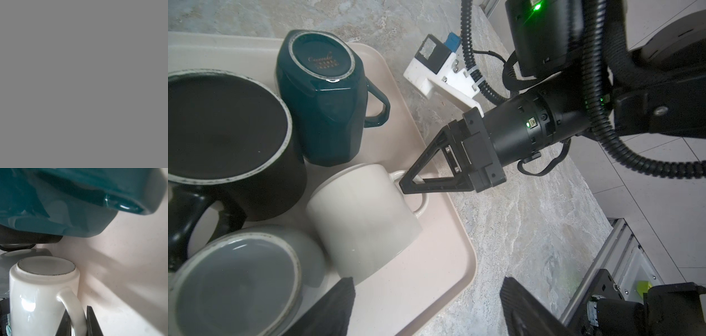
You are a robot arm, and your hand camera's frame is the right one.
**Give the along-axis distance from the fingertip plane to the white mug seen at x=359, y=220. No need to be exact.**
6 cm or so.

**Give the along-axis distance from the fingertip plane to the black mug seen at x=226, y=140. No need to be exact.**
5 cm or so.

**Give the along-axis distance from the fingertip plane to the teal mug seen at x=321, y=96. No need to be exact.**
9 cm or so.

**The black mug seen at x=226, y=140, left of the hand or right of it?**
The black mug seen at x=226, y=140? left.

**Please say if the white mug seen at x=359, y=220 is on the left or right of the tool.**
Going by the photo, left.

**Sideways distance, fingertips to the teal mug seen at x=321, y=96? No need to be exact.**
Maybe 8 cm to the left.

